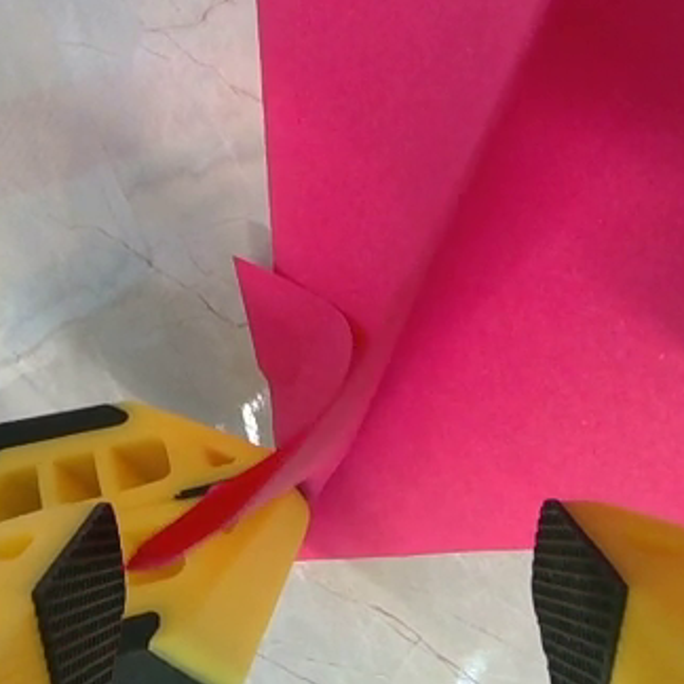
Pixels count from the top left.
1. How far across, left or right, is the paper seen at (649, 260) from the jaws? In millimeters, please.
Right: 42 millimeters
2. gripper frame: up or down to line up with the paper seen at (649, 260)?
Up
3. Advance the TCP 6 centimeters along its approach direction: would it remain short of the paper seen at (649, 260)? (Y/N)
N
